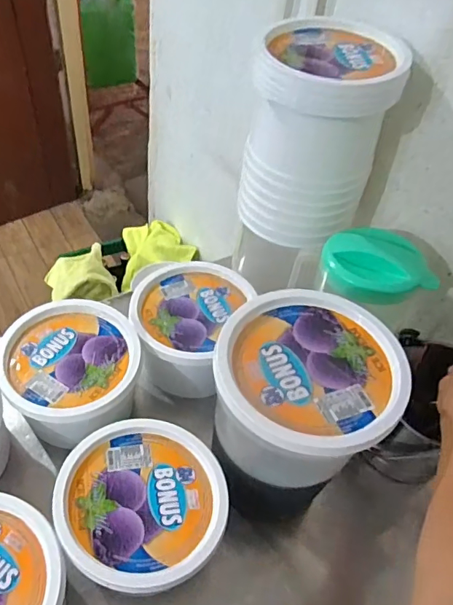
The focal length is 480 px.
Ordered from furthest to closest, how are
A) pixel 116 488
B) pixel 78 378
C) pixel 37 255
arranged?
pixel 37 255
pixel 78 378
pixel 116 488

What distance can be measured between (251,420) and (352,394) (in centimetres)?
9.4

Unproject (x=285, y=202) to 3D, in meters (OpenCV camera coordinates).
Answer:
(0.076, -0.130, 0.702)

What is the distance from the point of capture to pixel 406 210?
0.725 meters

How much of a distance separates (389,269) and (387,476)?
27.9cm

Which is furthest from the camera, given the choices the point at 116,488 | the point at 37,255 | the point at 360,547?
the point at 37,255

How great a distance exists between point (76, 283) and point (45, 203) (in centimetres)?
139.7

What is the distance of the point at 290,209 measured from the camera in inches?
27.73

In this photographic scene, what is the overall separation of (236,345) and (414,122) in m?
0.409

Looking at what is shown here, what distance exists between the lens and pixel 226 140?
111.5cm

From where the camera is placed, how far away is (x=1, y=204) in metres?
2.222

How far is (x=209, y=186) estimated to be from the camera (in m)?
1.247

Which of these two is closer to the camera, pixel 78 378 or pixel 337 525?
pixel 78 378

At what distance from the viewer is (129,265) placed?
4.359ft

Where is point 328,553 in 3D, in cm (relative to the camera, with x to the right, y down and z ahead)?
(14.8, 36.9, 67.5)

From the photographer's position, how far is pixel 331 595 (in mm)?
657

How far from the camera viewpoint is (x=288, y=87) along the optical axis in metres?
0.610

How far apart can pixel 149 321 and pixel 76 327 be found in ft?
0.312

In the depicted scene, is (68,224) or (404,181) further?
(68,224)

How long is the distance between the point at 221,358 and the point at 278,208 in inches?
13.42

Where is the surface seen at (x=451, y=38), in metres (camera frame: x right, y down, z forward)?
(0.240, -0.280, 0.607)

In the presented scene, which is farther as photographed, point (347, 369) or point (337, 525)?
point (337, 525)

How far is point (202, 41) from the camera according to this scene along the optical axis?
1.068 metres
